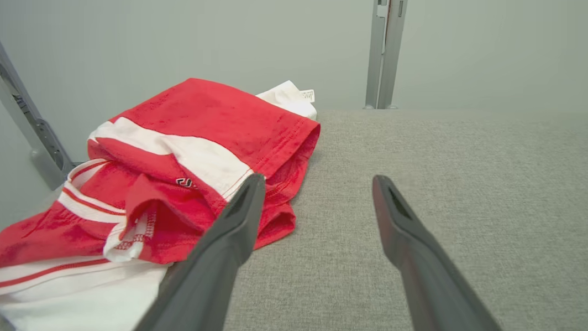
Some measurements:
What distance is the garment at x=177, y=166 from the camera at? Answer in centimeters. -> 24.8 centimeters
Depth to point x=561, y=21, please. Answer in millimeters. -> 598 millimeters
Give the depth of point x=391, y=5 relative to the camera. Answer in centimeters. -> 62.3 centimeters
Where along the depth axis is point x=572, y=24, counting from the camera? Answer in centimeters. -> 59.8 centimeters
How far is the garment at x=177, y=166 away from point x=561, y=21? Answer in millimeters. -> 915 millimeters
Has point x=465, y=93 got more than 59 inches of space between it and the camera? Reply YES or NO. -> NO
